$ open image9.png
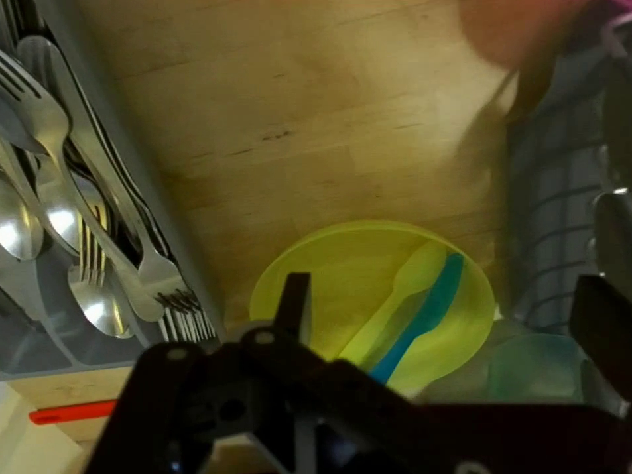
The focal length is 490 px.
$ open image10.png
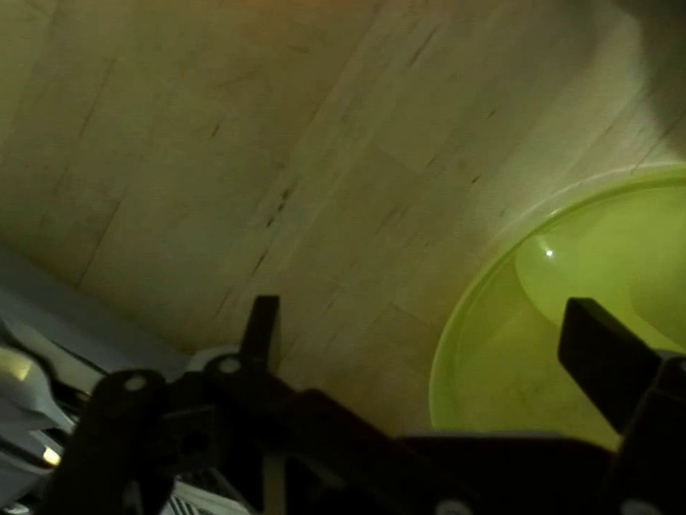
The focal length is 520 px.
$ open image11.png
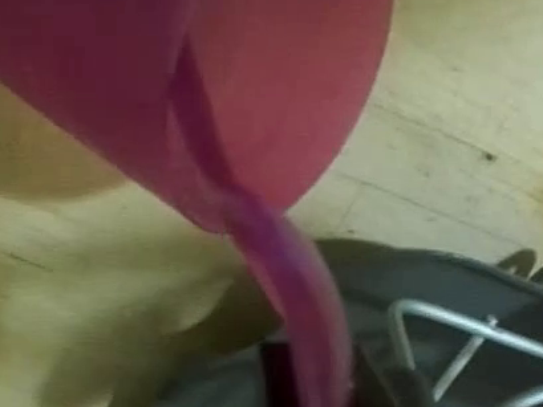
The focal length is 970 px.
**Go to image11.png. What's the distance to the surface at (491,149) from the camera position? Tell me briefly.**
About 12.5 inches from the camera.

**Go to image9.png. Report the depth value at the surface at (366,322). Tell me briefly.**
Looks like 15.6 inches.

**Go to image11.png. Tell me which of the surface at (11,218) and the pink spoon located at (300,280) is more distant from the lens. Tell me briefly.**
The more distant is the surface at (11,218).

